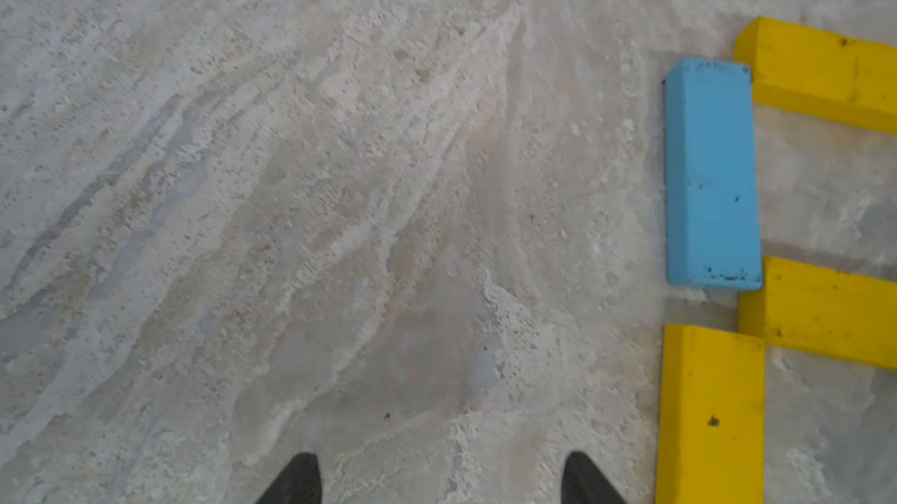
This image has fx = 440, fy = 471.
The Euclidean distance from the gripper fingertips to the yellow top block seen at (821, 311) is 154 millimetres.
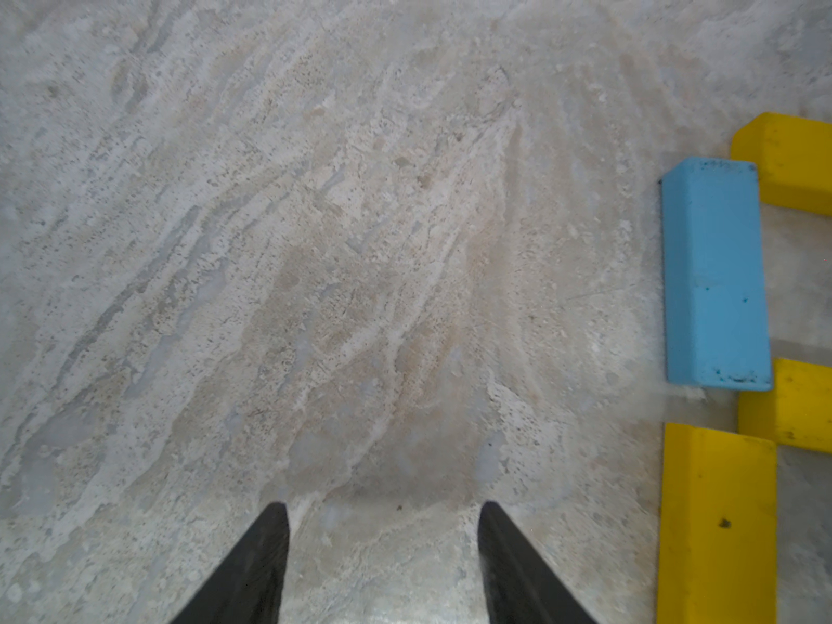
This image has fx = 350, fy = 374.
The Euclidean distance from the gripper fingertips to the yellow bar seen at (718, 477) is 123 millimetres.
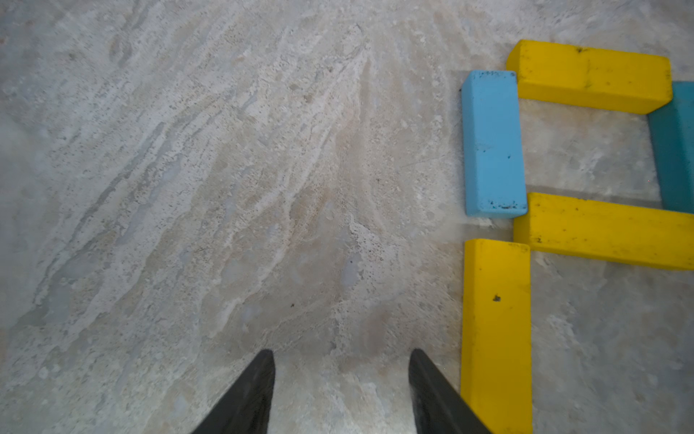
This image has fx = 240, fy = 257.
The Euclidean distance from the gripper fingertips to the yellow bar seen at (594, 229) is 152 millimetres.
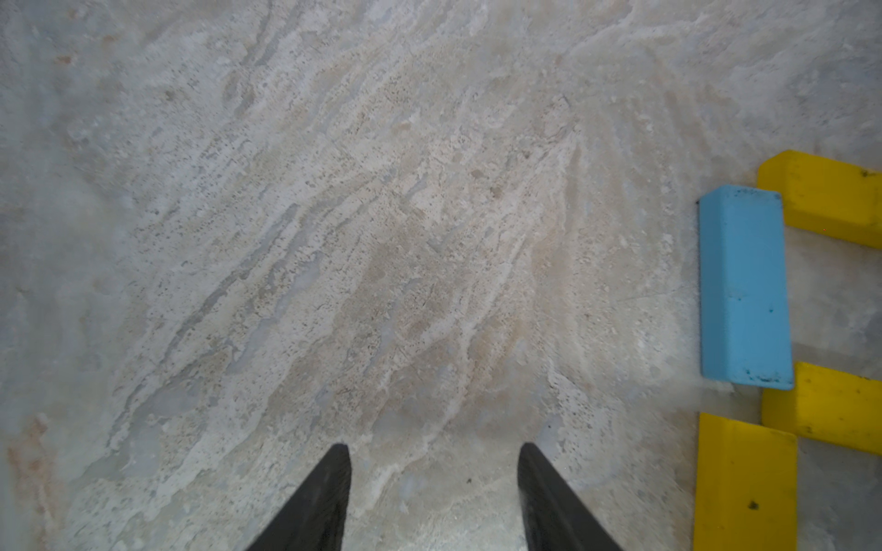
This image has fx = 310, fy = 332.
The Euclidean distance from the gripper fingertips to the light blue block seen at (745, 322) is 149 millimetres.
